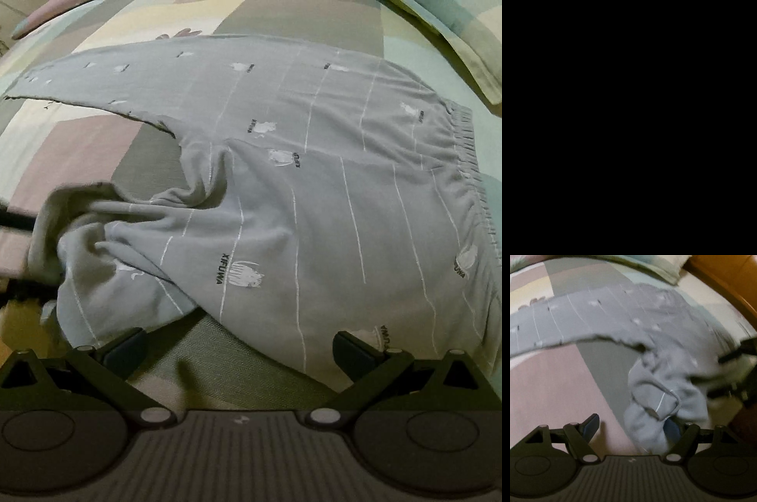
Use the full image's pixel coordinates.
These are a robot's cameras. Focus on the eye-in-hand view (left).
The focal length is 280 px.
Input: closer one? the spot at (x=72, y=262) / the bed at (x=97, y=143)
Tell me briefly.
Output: The spot at (x=72, y=262), it seems.
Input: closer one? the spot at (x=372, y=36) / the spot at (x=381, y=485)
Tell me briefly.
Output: The spot at (x=381, y=485), it seems.
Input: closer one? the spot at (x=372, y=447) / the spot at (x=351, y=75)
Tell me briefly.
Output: The spot at (x=372, y=447), it seems.
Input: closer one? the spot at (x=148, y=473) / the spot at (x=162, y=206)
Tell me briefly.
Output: The spot at (x=148, y=473), it seems.
